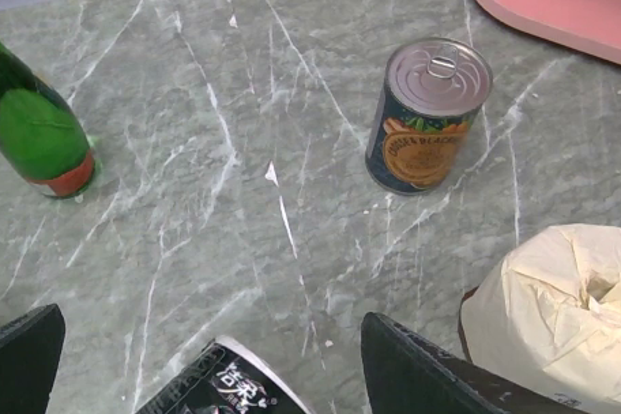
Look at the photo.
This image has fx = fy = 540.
Q1. Along the horizontal axis, is the end effector left of the cream wrapped roll at column 587, row 324? Format: JSON
A1. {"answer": true}

Q2. If the robot's other arm moved the green bottle at column 29, row 120 into line with this gripper, toward which side of the image would it move it? Format: JSON
A2. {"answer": "right"}

Q3. Would you say the tin can at column 426, row 115 sits to the left of the claw? Format: JSON
A3. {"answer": false}

Q4. Looking at the frame, which way is the green bottle at column 29, row 120 from the cream wrapped roll at column 587, row 324, up or down? Format: JSON
A4. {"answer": "up"}

